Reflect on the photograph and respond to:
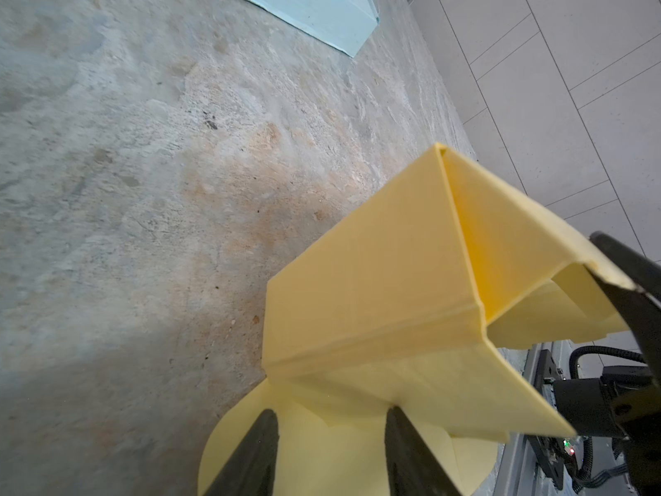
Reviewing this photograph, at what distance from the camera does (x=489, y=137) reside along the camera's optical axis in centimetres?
64.4

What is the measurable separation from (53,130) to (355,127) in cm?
22.9

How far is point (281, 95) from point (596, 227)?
2.187 feet

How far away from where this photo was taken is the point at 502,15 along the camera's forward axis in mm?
597

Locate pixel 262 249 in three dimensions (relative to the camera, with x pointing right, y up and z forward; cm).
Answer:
(-3.9, -0.1, 16.0)

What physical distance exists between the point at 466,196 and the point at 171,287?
0.120 meters

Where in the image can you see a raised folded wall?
(376, 279)

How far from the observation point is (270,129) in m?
0.200

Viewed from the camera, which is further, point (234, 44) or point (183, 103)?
point (234, 44)

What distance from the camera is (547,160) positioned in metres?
0.587

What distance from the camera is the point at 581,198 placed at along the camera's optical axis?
1.851 ft

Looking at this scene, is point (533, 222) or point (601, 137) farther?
point (601, 137)

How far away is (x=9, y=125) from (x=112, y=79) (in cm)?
4.7

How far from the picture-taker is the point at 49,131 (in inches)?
4.45

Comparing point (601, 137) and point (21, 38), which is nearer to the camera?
point (21, 38)

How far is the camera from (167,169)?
0.456ft

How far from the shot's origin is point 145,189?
129 millimetres

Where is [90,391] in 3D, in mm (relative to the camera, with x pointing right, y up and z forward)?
(-82, -46, 93)
